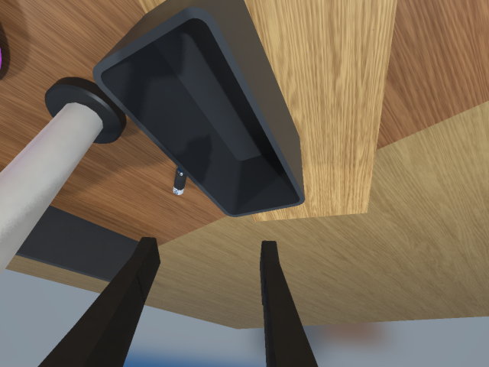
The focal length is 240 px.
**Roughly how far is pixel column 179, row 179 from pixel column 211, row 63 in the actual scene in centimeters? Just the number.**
20

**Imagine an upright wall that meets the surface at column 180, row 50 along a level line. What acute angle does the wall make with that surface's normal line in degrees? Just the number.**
0

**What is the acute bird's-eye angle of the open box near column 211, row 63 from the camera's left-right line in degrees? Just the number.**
63

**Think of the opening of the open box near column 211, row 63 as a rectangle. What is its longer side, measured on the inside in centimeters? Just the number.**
20

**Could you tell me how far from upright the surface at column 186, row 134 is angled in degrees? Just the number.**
0

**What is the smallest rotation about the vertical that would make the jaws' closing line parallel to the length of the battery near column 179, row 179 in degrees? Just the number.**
73

